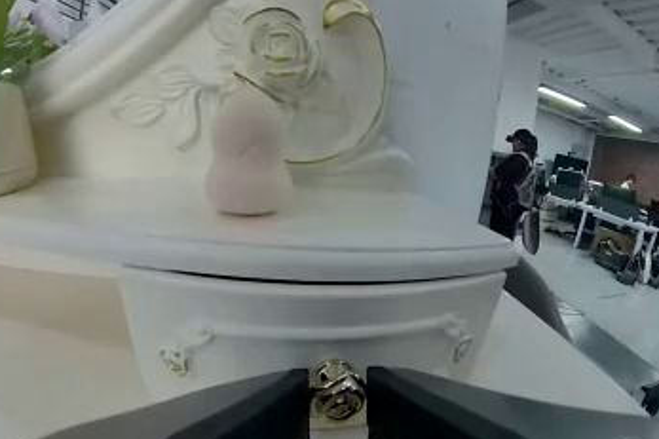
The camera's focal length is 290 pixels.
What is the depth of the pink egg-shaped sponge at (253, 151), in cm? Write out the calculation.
Real size ≈ 3.0 cm
Edge pixels: (213, 151), (282, 151)
Apparent size = 282 − 213 = 69 px
Distance from the camera = focal length × real size / apparent size = 290 × 3.0 / 69 = 12.6 cm
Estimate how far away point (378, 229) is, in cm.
12.5
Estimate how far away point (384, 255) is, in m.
0.102
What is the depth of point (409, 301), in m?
0.109
